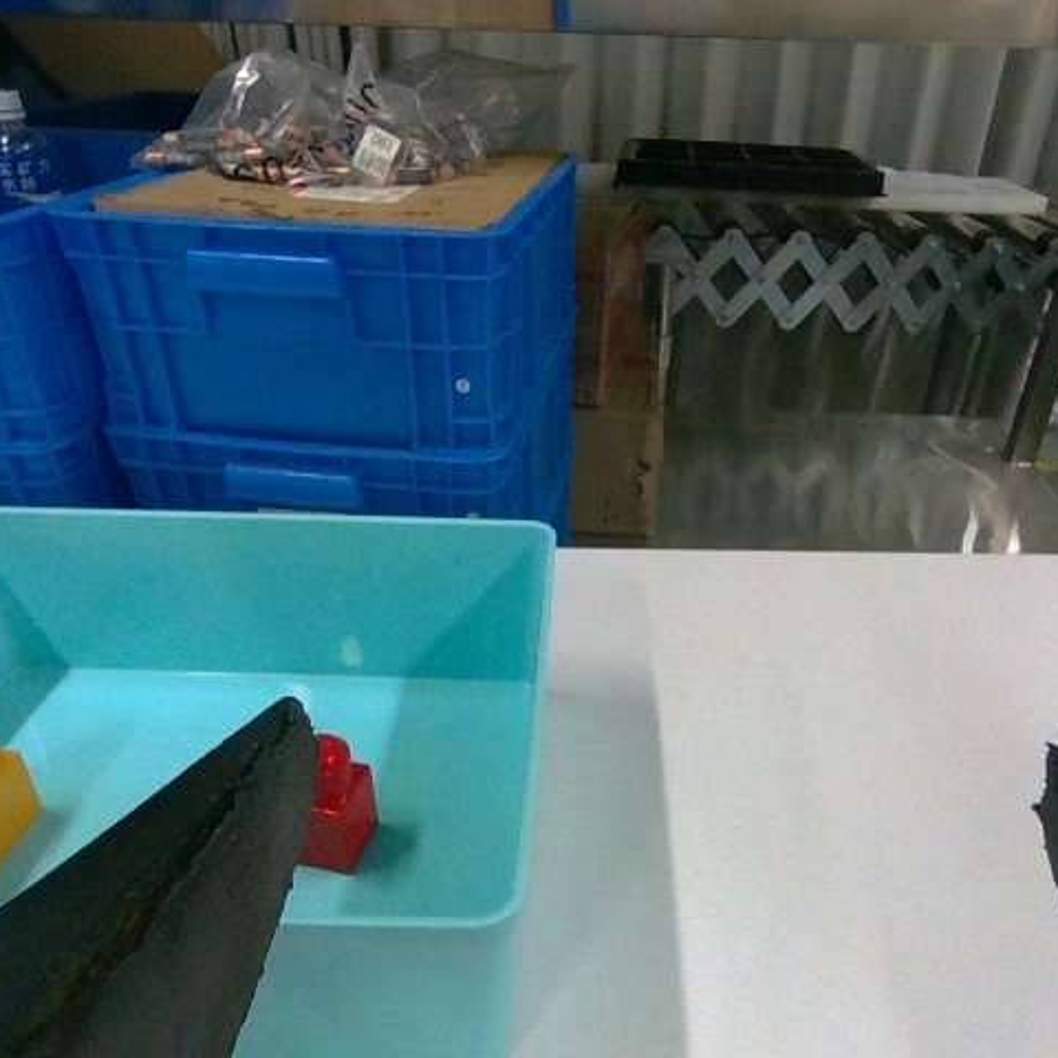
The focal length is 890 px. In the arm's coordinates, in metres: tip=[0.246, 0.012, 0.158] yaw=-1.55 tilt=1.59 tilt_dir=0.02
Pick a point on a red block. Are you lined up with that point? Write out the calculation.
Red block: pixel (342, 825)
Going straight down, the gripper lands: below the picture
Gap right in the picture ≈ -0.107 m
Gap up in the picture ≈ 0.183 m
Picture right, in the arm's axes = (cos(yaw), sin(yaw)) = (cos(-1.55), sin(-1.55)) = (0.021, -1.000)
Picture up, in the arm's axes = (-sin(yaw), cos(yaw)) = (1.000, 0.021)
Move = gap right × picture right + gap up × picture up = -0.107 × (0.021, -1.000) + 0.183 × (1.000, 0.021) = (0.181, 0.111) m
Goal = tip + move = (0.246, 0.012) + (0.181, 0.111) = (0.427, 0.123) m
Distance to move = √(0.181² + 0.111²) = 0.212 m
Lined up (within 0.02 m)? 0.212 ≥ 0.02, so no
